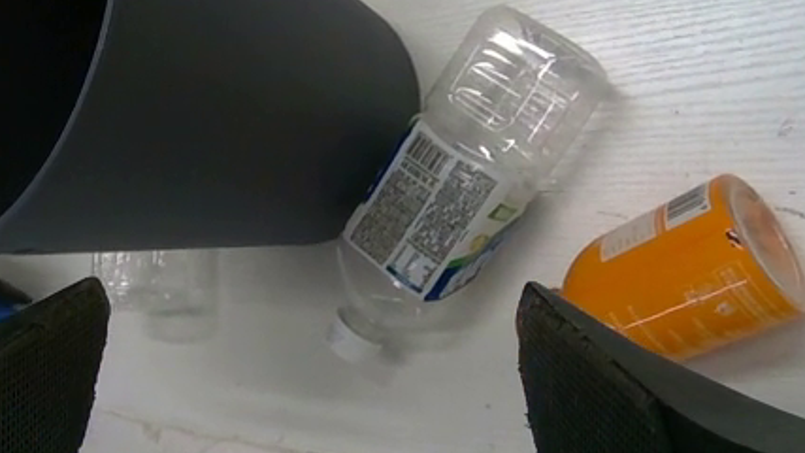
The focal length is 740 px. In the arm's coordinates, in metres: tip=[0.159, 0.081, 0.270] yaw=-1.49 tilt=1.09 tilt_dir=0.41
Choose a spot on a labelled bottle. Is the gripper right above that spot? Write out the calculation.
Labelled bottle: pixel (519, 89)
Going straight down, the gripper lands at: (602, 295)
Error right in the image ≈ -0.020 m
Error up in the image ≈ 0.094 m
Image right, in the arm's axes = (cos(yaw), sin(yaw)) = (cos(-1.49), sin(-1.49)) = (0.081, -0.997)
Image up, in the arm's axes = (-sin(yaw), cos(yaw)) = (0.997, 0.081)
Move = error right · image right + error up · image up = -0.020 · (0.081, -0.997) + 0.094 · (0.997, 0.081) = (0.092, 0.028) m
Target = tip + move = (0.159, 0.081) + (0.092, 0.028) = (0.251, 0.109) m
Length of the move = √(0.092² + 0.028²) = 0.096 m
Lined up (within 0.02 m)? 0.096 ≥ 0.02, so no
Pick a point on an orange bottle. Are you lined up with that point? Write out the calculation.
Orange bottle: pixel (694, 276)
Going straight down, the gripper lands at: (602, 295)
Error right in the image ≈ 0.051 m
Error up in the image ≈ 0.007 m
Image right, in the arm's axes = (cos(yaw), sin(yaw)) = (cos(-1.49), sin(-1.49)) = (0.081, -0.997)
Image up, in the arm's axes = (-sin(yaw), cos(yaw)) = (0.997, 0.081)
Move = error right · image right + error up · image up = 0.051 · (0.081, -0.997) + 0.007 · (0.997, 0.081) = (0.011, -0.050) m
Target = tip + move = (0.159, 0.081) + (0.011, -0.050) = (0.170, 0.031) m
Length of the move = √(0.011² + (-0.050)²) = 0.051 m
Lined up (within 0.02 m)? 0.051 ≥ 0.02, so no
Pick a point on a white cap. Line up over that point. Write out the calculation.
White cap: pixel (344, 338)
Going straight down, the gripper lands at: (602, 295)
Error right in the image ≈ -0.124 m
Error up in the image ≈ -0.024 m
Image right, in the arm's axes = (cos(yaw), sin(yaw)) = (cos(-1.49), sin(-1.49)) = (0.081, -0.997)
Image up, in the arm's axes = (-sin(yaw), cos(yaw)) = (0.997, 0.081)
Move = error right · image right + error up · image up = -0.124 · (0.081, -0.997) + (-0.024) · (0.997, 0.081) = (-0.034, 0.122) m
Target = tip + move = (0.159, 0.081) + (-0.034, 0.122) = (0.125, 0.203) m
Length of the move = √((-0.034)² + 0.122²) = 0.127 m
Lined up before the move (within 0.02 m)? 0.127 ≥ 0.02, so no
